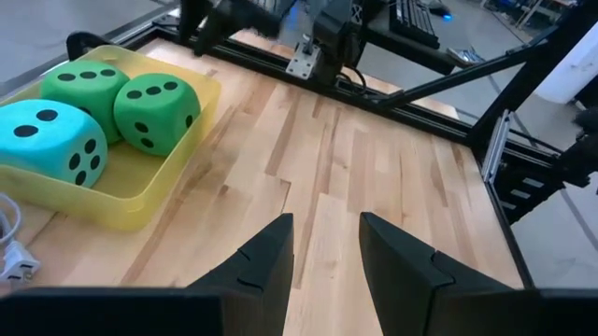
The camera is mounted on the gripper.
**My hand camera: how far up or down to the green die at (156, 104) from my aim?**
0.9 cm up

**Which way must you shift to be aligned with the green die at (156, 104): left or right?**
left

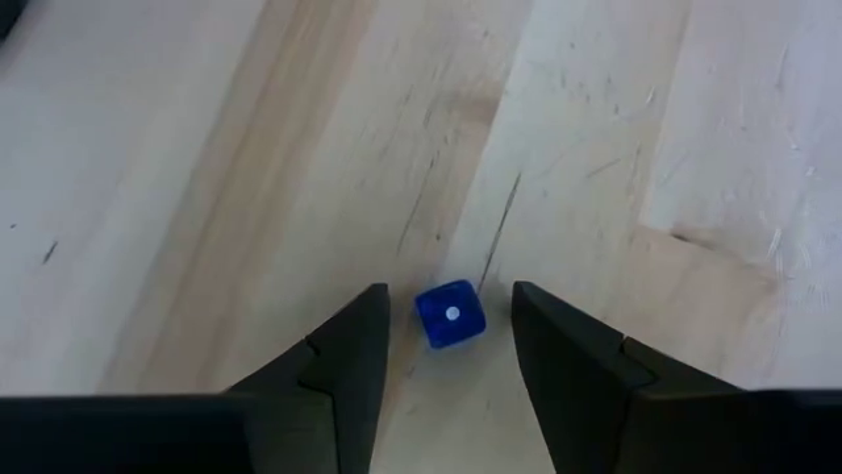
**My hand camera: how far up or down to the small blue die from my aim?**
0.5 cm up

